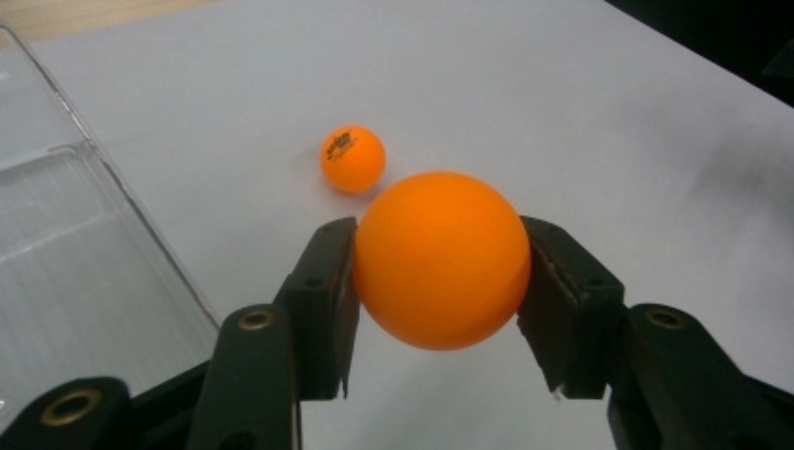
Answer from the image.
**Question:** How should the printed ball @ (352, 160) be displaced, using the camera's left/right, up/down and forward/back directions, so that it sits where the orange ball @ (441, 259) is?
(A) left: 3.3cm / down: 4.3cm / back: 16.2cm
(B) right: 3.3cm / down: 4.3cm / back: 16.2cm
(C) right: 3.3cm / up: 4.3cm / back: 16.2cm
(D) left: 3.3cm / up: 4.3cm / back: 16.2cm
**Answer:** B

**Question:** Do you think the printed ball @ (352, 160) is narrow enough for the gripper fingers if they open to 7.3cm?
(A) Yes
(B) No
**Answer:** A

